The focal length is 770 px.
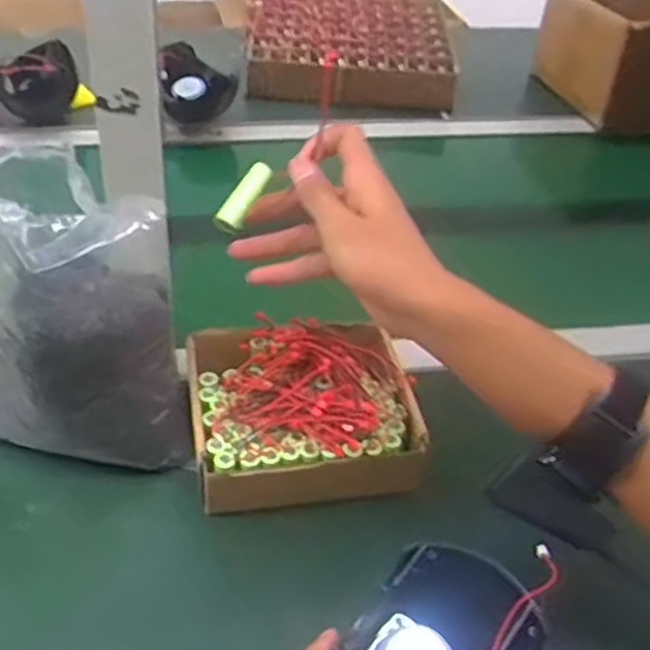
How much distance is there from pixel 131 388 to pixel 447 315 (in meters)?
0.225

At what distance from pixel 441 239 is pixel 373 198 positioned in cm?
61.4

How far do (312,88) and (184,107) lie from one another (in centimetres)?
17.8

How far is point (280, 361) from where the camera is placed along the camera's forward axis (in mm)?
580

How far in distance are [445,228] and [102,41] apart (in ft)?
2.209

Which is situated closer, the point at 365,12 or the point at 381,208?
the point at 381,208

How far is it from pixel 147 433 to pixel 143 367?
5.6 cm

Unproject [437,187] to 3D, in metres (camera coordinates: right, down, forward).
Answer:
(0.162, -0.199, 1.132)

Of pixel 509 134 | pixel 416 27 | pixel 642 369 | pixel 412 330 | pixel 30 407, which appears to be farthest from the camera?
pixel 416 27

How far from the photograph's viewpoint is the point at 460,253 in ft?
3.561

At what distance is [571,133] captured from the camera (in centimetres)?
104.9

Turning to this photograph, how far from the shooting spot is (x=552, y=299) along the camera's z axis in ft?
3.533

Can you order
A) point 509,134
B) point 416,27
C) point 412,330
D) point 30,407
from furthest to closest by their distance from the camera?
1. point 416,27
2. point 509,134
3. point 30,407
4. point 412,330

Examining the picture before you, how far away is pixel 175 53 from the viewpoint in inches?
39.32

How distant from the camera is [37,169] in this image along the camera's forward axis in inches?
20.32

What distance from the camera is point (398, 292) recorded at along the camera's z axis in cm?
45.6

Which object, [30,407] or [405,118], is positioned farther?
[405,118]

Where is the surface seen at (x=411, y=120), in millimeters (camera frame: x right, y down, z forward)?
(119, -282, 1073)

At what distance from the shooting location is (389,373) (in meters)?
0.597

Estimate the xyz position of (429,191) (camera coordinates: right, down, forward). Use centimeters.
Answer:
(15.2, -19.6, 114.5)

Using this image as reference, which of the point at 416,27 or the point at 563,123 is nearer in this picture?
the point at 563,123

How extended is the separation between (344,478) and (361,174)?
0.211m

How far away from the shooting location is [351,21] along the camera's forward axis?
48.34 inches
